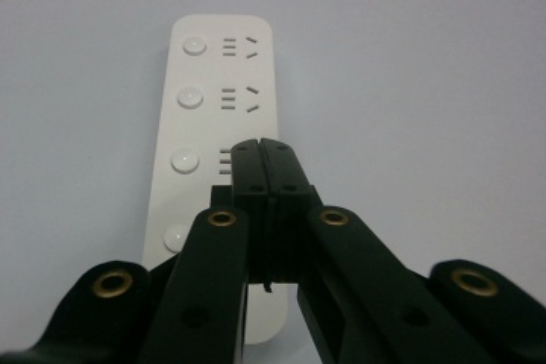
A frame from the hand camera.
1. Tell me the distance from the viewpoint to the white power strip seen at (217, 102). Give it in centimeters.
Somewhere near 19.6 centimeters.
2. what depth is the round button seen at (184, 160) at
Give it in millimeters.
About 177 millimeters from the camera.
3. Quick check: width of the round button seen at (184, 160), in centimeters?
Somewhere near 1.4 centimeters.
